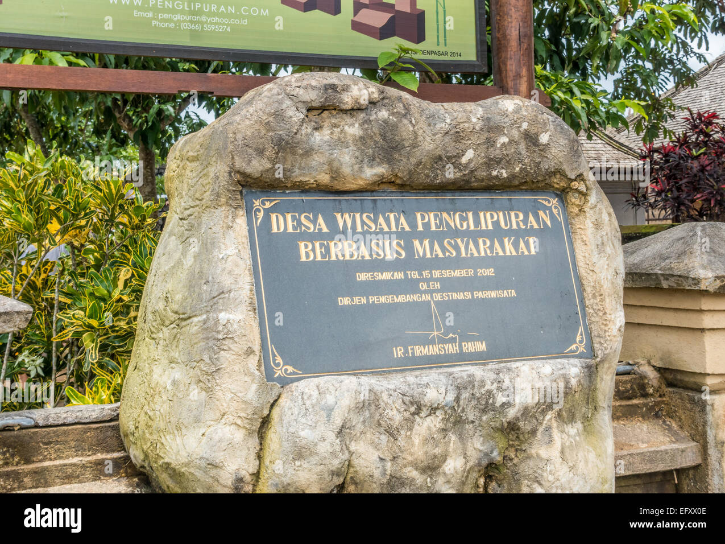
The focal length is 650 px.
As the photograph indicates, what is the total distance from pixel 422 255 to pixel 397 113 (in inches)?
24.1

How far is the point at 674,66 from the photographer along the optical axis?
9.30 metres

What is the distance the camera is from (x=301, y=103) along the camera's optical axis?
2.61 meters

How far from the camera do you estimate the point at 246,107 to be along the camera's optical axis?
2.56m

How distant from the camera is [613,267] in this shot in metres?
3.04

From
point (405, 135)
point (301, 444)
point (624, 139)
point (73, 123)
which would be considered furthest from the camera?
point (624, 139)

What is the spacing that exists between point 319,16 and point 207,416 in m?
2.66

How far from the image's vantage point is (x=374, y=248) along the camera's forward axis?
2.74 m

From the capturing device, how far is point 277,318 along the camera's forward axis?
8.28 feet

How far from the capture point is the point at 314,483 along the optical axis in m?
2.35

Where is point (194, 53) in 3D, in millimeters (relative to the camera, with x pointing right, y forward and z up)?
(-962, 3719, 1253)

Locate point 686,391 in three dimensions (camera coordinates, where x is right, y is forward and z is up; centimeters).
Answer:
(176, 352, -65)

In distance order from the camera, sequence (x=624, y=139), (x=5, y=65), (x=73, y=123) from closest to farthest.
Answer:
(x=5, y=65) < (x=73, y=123) < (x=624, y=139)

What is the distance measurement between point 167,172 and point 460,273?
1.38m

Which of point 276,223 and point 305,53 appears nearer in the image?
point 276,223

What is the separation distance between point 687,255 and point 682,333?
17.1 inches

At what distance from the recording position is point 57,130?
28.3ft

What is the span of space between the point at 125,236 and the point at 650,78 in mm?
5482

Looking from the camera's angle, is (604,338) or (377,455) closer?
(377,455)

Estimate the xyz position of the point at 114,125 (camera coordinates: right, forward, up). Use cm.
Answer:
(-258, 676, 153)

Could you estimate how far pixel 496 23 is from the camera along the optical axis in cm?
415

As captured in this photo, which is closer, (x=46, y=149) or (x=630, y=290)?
(x=630, y=290)
